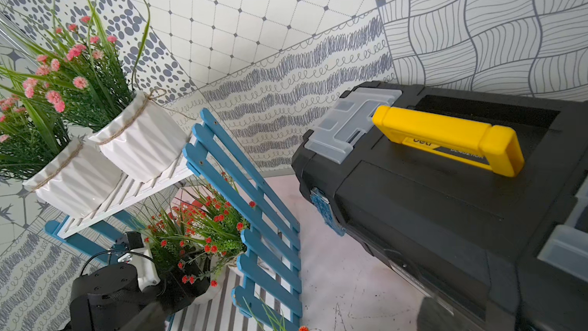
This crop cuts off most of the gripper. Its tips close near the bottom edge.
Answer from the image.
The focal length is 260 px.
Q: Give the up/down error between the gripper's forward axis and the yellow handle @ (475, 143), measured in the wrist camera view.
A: You need 13 mm up.
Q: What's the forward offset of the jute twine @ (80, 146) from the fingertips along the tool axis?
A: It's 281 mm.
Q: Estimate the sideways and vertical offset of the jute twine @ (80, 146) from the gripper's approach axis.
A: Move 301 mm left and 55 mm down.
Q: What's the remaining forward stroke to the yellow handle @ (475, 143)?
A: Looks like 125 mm.
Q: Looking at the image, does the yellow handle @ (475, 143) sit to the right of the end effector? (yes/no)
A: Yes.
